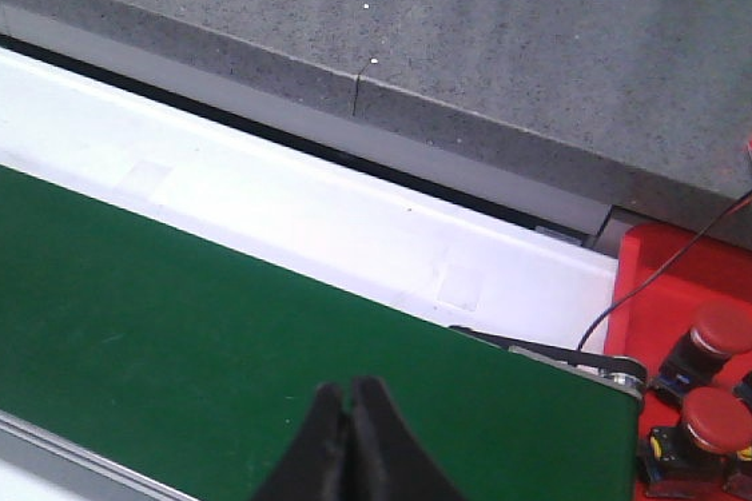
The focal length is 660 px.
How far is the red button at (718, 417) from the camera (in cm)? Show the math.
Actual size ≈ 3.6 cm
Edges: (718, 389), (718, 453)
Apparent size = 453 − 389 = 64 px
Depth = focal length × actual size / apparent size = 660 × 3.6 / 64 = 37.1 cm
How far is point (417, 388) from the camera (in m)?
0.361
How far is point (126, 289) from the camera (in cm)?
38.8
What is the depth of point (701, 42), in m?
0.607
